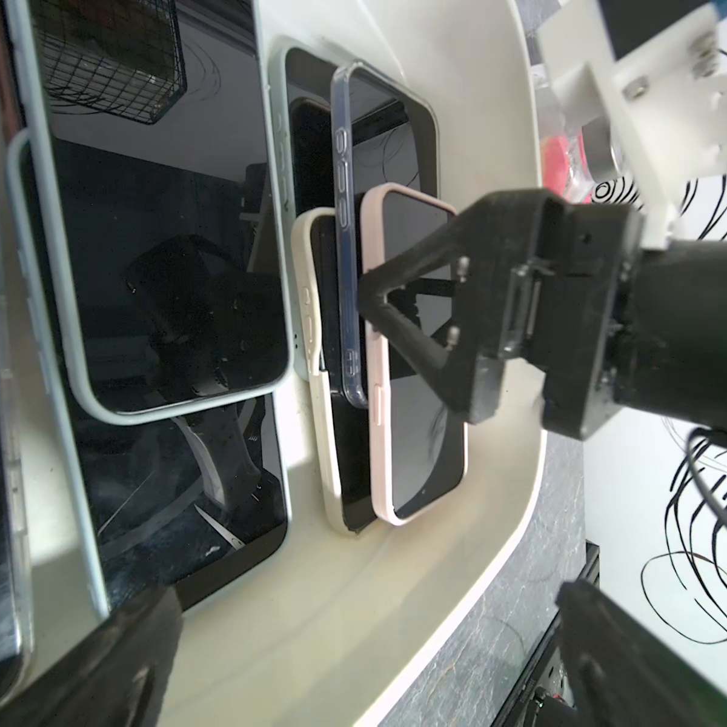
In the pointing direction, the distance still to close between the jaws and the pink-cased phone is 0.119 meters.
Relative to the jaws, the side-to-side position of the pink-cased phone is 0.048 meters to the right.
